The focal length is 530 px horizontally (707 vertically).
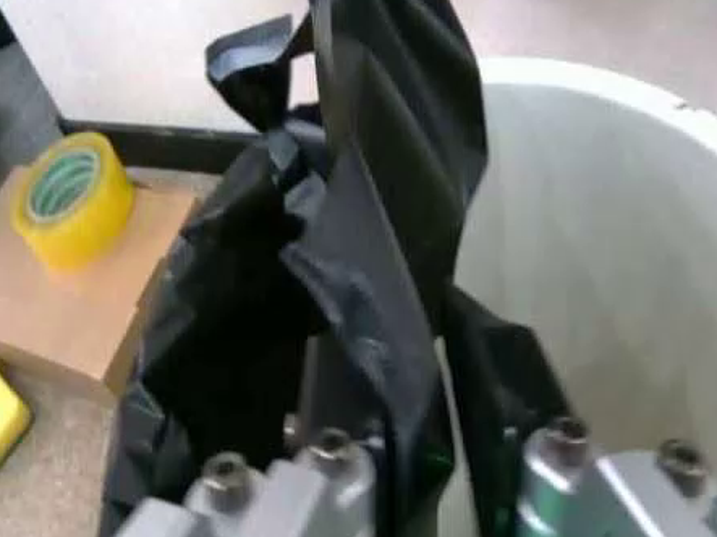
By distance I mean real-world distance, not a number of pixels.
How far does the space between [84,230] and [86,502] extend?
210 mm

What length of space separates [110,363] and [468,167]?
1.547ft

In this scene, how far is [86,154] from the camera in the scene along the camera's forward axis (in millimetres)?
593

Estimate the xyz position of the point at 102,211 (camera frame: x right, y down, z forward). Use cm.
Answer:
(-27.3, -4.5, 55.9)

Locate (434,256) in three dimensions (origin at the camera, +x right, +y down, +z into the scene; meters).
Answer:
(0.017, -0.002, 0.119)

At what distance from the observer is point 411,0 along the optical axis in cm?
11.6

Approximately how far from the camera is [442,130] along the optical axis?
4.68 inches

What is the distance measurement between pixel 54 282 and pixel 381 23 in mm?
571

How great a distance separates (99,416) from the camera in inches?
21.43

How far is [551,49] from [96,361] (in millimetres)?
470

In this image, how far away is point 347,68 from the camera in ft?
0.365

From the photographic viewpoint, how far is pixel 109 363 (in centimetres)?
50.2

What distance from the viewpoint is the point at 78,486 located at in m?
0.508

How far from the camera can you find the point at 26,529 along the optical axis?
498 millimetres

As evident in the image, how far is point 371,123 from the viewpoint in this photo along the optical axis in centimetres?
11.1

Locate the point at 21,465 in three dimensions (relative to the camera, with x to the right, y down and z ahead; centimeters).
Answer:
(-35.3, 15.4, 53.3)

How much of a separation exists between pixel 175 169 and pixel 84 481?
1.073ft
